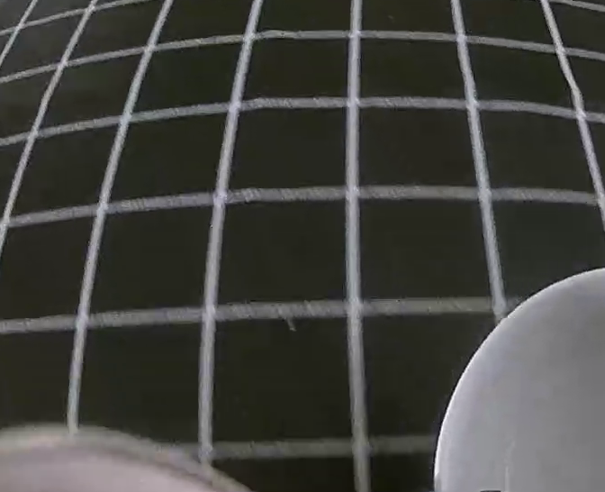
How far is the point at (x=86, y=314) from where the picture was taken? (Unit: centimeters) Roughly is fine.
Approximately 20 centimetres
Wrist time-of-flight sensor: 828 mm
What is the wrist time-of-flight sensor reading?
The wrist time-of-flight sensor reads 828 mm.
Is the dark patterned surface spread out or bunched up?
It is spread out.
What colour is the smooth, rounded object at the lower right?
White or light grey
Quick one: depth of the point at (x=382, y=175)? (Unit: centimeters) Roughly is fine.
Approximately 22 centimetres
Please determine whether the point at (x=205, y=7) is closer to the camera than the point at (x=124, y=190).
No
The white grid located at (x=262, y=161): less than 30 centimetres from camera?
Yes
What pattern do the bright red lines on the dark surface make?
The lines are pale grey or white rather than red, and they make a grid.
